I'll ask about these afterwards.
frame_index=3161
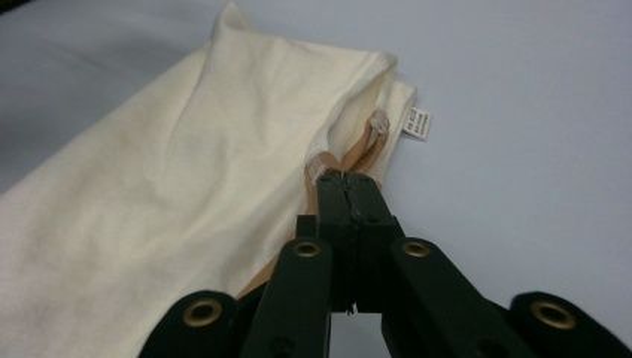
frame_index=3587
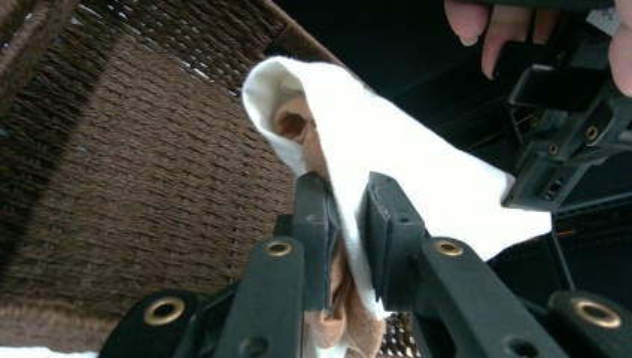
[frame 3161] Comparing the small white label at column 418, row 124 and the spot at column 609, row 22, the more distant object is the spot at column 609, row 22.
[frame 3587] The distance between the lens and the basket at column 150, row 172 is 0.27 m.
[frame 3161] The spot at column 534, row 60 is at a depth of 0.20 m.
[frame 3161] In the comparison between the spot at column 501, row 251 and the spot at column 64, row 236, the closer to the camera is the spot at column 64, row 236.
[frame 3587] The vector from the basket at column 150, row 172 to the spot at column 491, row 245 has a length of 0.25 m.
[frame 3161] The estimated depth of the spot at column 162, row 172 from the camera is 0.14 m.
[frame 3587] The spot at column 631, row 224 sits 1.48 m from the camera.
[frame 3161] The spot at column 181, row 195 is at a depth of 0.13 m.
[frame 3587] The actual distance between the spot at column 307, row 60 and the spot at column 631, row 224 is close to 1.89 m.
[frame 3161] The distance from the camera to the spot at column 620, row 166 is 0.16 m.
